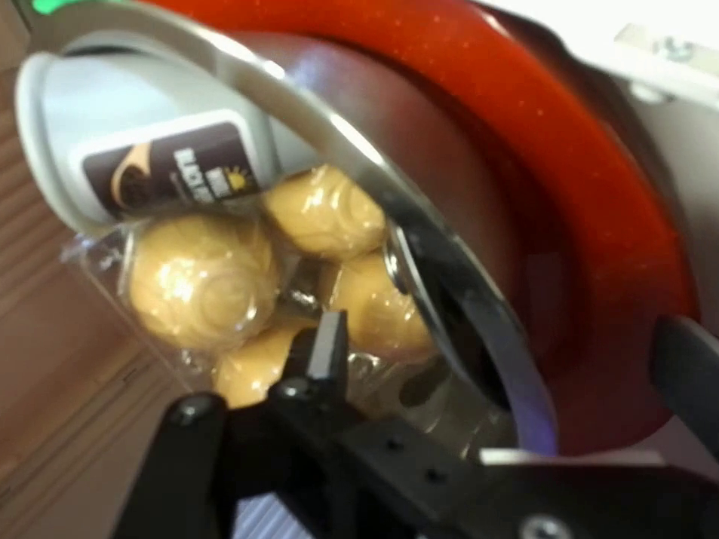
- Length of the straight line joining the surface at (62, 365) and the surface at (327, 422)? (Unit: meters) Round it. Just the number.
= 0.26
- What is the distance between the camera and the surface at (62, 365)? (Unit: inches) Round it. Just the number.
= 12
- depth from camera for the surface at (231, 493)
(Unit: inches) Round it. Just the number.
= 4
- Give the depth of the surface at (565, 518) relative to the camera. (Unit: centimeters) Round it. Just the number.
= 7
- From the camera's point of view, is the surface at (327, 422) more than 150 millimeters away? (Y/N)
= N
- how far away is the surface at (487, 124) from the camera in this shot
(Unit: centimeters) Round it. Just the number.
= 16
